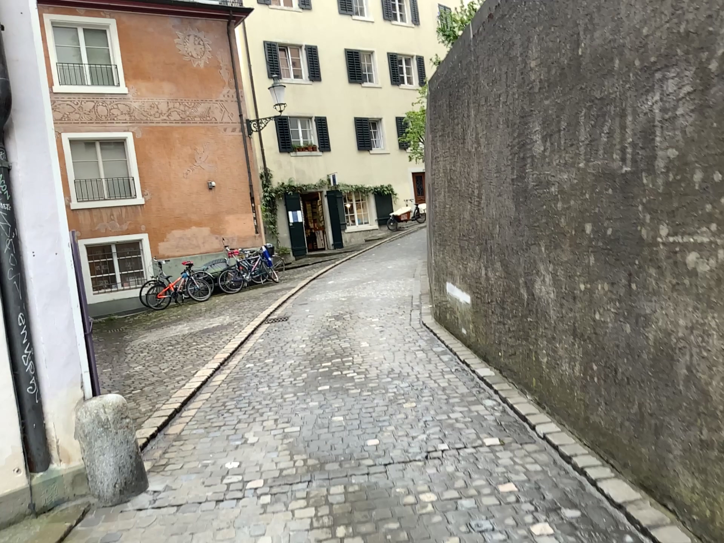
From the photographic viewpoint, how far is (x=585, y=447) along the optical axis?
10.9 feet

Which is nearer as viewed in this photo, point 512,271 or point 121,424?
point 121,424

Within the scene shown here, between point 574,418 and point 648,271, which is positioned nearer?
point 648,271

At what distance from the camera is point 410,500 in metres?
3.06

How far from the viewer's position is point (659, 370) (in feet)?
8.54

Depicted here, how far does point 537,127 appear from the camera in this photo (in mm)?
3857

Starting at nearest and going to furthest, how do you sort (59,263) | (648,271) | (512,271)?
1. (648,271)
2. (59,263)
3. (512,271)

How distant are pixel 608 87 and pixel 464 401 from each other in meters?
2.46

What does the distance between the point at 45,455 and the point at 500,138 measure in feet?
11.9

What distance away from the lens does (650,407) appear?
8.79 feet

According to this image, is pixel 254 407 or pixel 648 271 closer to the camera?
pixel 648 271

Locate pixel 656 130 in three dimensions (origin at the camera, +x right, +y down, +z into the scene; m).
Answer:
(1.28, -0.61, 2.58)

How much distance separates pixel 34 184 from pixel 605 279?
3.01 metres

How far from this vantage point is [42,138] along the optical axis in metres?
3.18

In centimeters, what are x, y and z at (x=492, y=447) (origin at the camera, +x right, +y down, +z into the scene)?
(82, 106, 364)

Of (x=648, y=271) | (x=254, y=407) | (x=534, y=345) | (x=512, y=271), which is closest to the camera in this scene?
(x=648, y=271)

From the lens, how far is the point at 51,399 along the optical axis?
10.6 ft

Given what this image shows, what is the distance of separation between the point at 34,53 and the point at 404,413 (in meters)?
3.26

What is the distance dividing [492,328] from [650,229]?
2.38m

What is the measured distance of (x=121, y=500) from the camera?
325 cm

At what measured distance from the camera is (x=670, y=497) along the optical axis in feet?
8.40

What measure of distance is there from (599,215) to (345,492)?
1.98 m

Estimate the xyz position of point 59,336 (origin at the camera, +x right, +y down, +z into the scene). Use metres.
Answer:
(-1.60, 0.35, 3.25)
